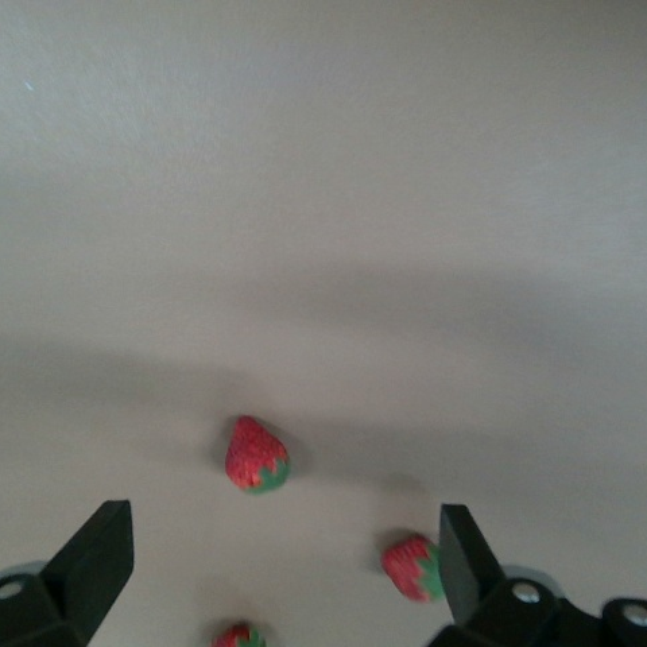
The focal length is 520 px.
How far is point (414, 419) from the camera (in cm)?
27.5
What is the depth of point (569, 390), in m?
0.275
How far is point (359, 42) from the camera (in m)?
0.228
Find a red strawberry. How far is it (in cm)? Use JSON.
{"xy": [258, 458], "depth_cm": 25.3}
